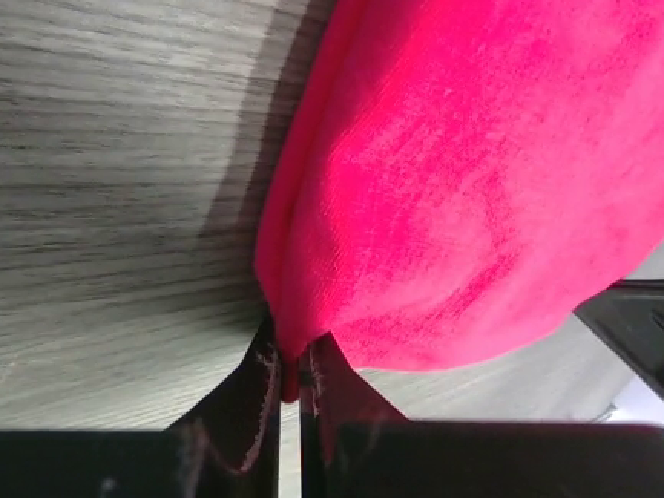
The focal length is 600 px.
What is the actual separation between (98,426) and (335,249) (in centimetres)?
6.6

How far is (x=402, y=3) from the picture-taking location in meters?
0.10

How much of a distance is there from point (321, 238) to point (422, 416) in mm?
180

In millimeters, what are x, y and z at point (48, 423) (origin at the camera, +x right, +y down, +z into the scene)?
(-58, 36, 119)

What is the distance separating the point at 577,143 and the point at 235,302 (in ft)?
0.33

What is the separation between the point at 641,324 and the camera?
10.80 inches

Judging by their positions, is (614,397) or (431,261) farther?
(614,397)

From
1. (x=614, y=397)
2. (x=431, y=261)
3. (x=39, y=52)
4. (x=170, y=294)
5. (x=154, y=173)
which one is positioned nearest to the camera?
(x=39, y=52)

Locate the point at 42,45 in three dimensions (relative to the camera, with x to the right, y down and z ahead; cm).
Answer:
(-3.7, -2.6, 7.6)

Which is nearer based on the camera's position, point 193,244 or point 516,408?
point 193,244

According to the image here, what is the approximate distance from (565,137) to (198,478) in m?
0.15

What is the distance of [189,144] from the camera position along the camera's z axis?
101 millimetres

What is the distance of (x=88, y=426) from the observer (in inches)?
5.04

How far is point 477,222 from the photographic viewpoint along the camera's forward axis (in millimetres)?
157

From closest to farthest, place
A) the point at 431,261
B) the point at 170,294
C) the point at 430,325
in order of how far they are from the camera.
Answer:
the point at 170,294 < the point at 431,261 < the point at 430,325

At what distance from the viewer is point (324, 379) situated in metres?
0.10

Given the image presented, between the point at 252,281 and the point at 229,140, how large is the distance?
0.127ft

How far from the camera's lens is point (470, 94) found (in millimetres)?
127

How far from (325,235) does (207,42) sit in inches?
1.78

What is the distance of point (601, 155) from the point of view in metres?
0.18

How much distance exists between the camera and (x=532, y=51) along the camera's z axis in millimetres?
133

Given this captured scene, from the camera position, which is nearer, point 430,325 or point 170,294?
point 170,294

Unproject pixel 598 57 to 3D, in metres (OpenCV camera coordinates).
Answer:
(0.065, -0.047, 0.149)
